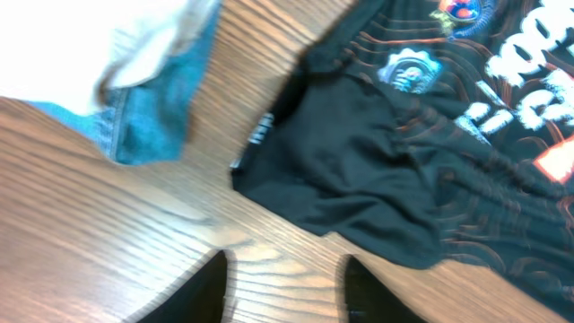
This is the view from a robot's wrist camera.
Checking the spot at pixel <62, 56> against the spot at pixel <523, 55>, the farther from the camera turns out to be the spot at pixel <523, 55>.
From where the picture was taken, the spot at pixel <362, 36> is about 8.4 inches away.
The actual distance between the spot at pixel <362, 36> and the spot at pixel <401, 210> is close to 5.7 inches.
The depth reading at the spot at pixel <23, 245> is 8.8 inches.
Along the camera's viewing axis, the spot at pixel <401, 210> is 9.7 inches out.
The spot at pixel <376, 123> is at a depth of 9.0 inches.
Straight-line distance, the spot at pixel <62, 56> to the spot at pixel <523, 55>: 11.8 inches.
